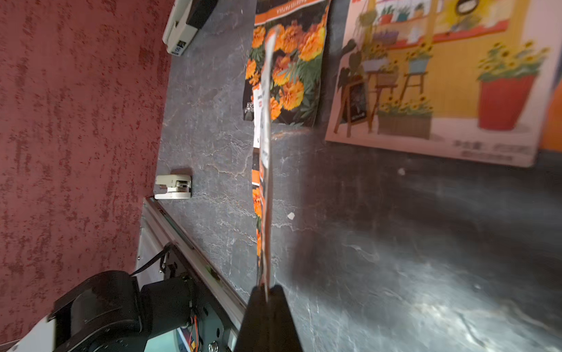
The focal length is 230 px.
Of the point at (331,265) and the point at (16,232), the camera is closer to the point at (331,265).
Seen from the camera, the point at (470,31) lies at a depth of 13.2 cm.
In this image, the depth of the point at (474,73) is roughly 13.1 cm.
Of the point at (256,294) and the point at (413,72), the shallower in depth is the point at (256,294).
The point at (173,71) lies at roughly 45.3 cm from the camera.
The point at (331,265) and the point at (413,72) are 14.1 cm apart.
